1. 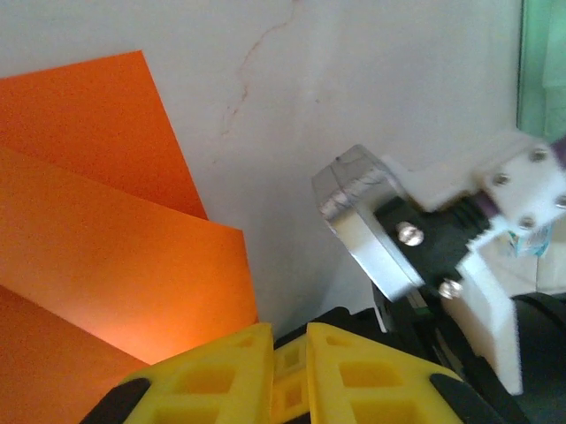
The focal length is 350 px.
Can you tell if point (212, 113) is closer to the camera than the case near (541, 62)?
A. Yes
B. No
A
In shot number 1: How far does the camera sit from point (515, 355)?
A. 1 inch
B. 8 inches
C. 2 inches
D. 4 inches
D
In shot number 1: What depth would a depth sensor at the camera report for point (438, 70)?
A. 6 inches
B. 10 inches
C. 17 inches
B
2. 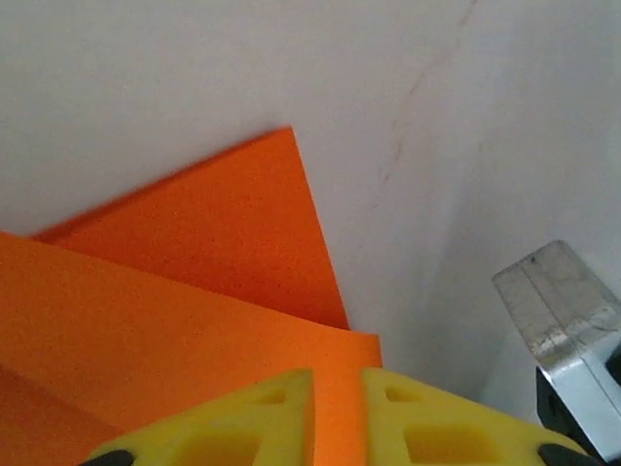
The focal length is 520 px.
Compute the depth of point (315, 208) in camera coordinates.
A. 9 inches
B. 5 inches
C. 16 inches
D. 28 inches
B
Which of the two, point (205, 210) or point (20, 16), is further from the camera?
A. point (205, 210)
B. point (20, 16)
A
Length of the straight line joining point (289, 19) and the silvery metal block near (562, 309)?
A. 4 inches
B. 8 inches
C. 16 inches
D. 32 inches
A
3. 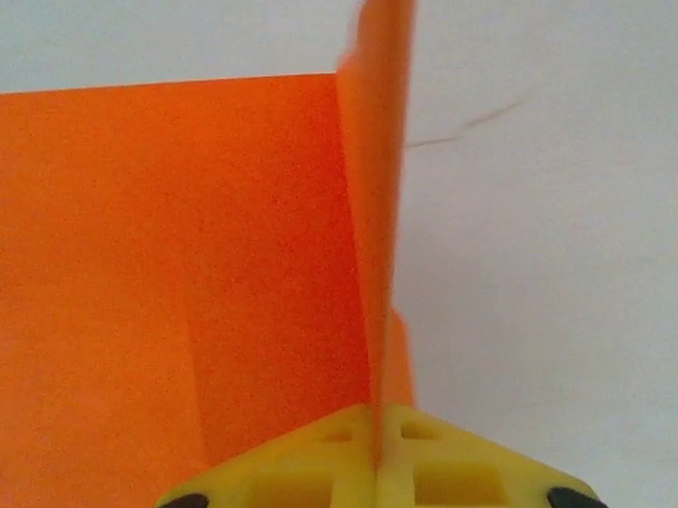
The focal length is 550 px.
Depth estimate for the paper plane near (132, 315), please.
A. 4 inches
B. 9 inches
B
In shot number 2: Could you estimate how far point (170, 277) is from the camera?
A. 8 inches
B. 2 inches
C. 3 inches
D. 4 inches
D
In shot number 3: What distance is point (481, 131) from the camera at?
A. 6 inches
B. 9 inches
B
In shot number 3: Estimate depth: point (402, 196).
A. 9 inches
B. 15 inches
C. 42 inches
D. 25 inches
A
